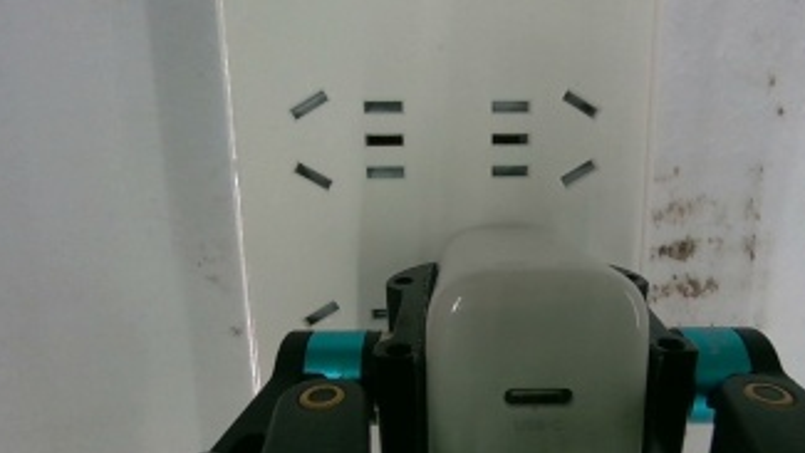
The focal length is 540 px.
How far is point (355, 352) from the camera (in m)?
0.084
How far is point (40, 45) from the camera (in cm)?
12.4
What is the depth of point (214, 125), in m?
0.131
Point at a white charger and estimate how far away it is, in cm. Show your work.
Location: (538, 318)
Opposite edges: (427, 401), (642, 401)
Span in the image = 642 - 427 = 215 px
True span: about 3.0 cm
Depth = focal length * true span / span in the image = 540 * 3.0 / 215 = 7.5 cm
